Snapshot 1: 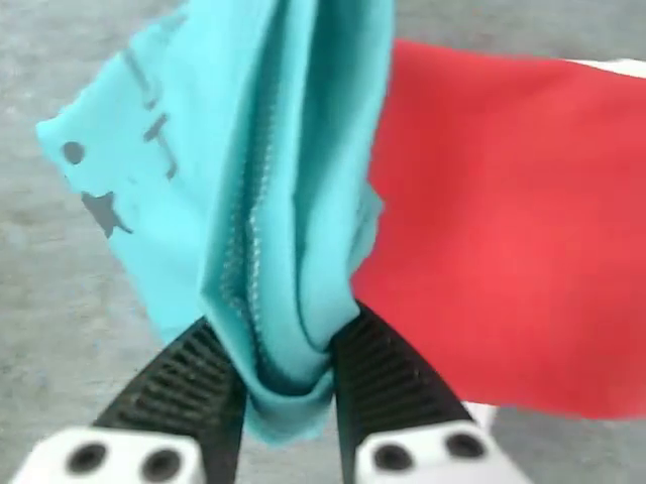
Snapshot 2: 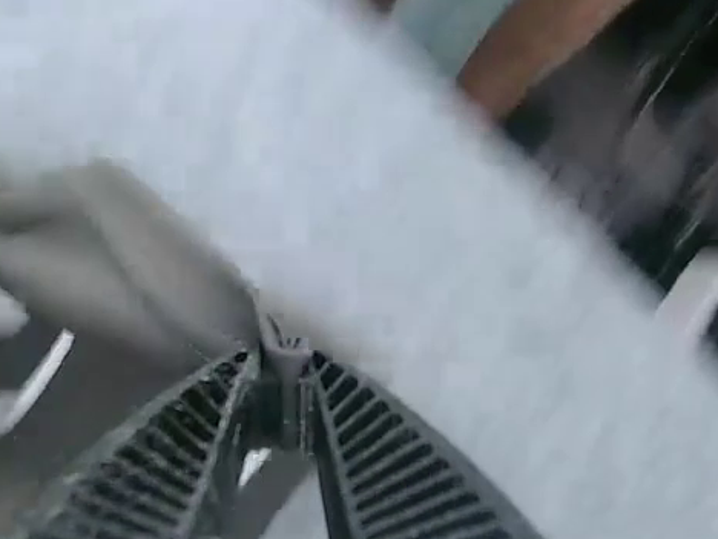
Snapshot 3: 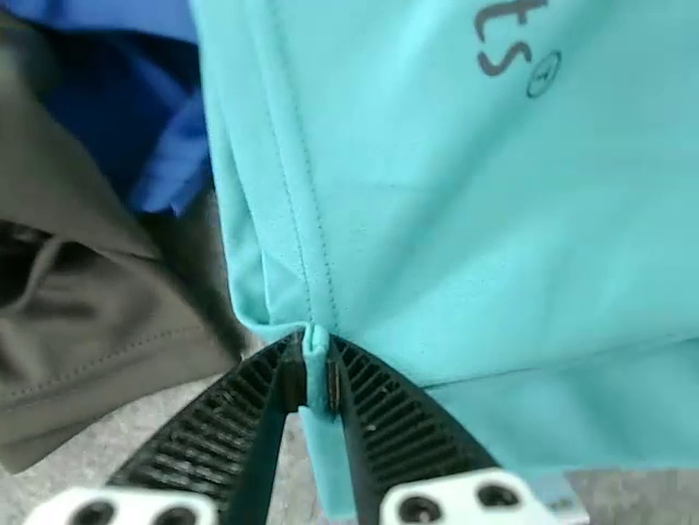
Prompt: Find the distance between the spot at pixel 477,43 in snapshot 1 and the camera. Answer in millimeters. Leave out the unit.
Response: 204

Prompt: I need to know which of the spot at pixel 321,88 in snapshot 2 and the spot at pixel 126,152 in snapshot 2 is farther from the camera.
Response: spot at pixel 321,88 in snapshot 2

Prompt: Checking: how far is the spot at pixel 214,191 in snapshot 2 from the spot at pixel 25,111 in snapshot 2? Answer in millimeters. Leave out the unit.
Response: 82

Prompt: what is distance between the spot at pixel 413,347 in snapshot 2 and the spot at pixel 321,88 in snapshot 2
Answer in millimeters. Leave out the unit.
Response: 132

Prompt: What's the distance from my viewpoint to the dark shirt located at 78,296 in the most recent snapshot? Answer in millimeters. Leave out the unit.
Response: 141

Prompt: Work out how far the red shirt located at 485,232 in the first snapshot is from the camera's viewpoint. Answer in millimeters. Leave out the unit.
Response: 191

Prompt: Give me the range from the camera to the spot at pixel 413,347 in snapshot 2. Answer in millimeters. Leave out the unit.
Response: 314

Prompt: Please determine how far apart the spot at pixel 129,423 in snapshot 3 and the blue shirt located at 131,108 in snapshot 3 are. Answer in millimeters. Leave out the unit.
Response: 103

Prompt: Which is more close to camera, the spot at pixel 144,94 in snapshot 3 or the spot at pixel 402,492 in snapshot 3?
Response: spot at pixel 402,492 in snapshot 3

